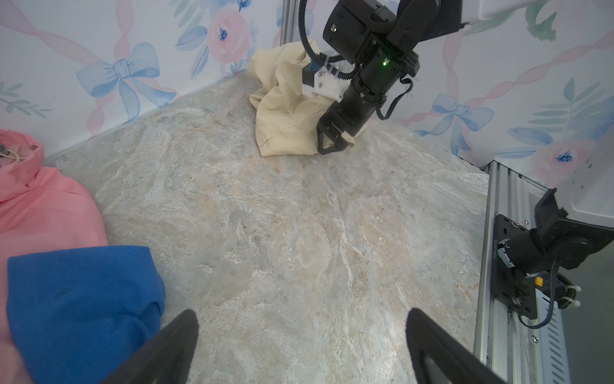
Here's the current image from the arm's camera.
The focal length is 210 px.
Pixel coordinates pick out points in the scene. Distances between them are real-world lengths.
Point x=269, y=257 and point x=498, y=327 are 0.383m apart.
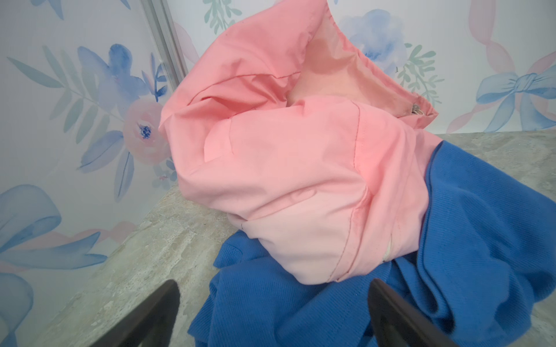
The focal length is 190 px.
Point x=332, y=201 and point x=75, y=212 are 0.342m apart.
